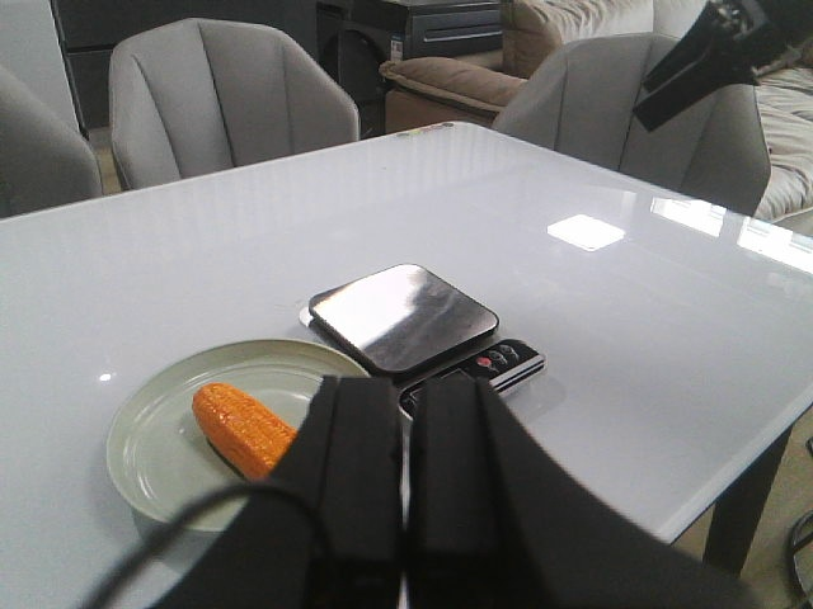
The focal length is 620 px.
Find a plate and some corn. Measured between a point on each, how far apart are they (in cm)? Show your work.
Plate: at (161, 462), depth ≈ 44.5 cm
Corn: at (249, 437), depth ≈ 42.2 cm
Offset across the image ≈ 7.1 cm
Depth offset = 44.5 - 42.2 = 2.3 cm
Total distance = sqrt(offset across the image^2 + depth offset^2) = sqrt(7.1^2 + 2.3^2) = 7.5 cm
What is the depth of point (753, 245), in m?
0.79
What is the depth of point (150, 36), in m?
1.20
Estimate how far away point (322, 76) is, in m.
1.28
